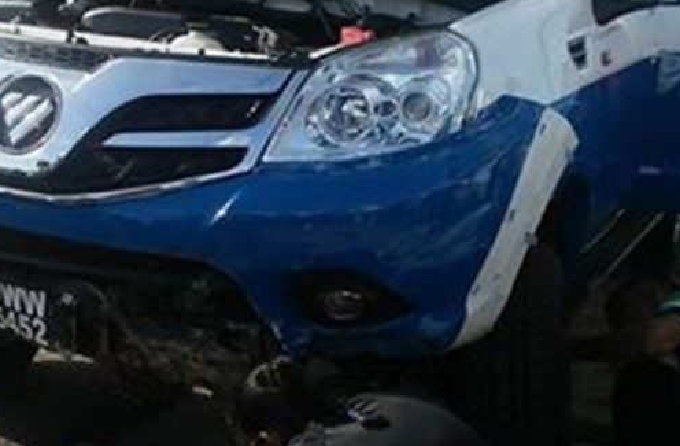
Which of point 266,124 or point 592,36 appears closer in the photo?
point 266,124

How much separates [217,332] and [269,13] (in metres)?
1.10

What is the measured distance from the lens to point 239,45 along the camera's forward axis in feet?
10.3

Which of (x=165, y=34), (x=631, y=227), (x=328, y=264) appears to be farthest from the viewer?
(x=631, y=227)

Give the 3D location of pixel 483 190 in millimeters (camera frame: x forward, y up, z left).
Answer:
(2716, 70, -306)

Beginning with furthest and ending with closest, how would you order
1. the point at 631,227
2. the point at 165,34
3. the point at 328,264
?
the point at 631,227 → the point at 165,34 → the point at 328,264

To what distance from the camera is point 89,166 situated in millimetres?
2783

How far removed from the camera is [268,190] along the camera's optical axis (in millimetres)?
2641

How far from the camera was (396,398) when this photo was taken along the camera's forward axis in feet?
8.03

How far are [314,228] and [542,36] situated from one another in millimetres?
907

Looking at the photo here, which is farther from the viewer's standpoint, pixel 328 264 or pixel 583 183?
pixel 583 183

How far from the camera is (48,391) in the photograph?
13.8 ft

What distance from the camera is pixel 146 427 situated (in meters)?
4.01

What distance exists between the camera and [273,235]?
2.62 metres

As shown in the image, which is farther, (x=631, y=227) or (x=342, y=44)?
(x=631, y=227)

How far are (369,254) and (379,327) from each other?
176mm

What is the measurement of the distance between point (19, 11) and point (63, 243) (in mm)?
963

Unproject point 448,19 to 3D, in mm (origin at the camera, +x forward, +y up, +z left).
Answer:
(3131, 497, -267)

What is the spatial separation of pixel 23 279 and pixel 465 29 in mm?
1138

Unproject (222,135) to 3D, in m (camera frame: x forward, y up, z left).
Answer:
(2.72, 0.19, 0.25)

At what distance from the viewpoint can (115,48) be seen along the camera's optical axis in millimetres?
2926

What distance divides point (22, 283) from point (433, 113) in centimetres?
99

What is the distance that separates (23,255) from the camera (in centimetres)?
286
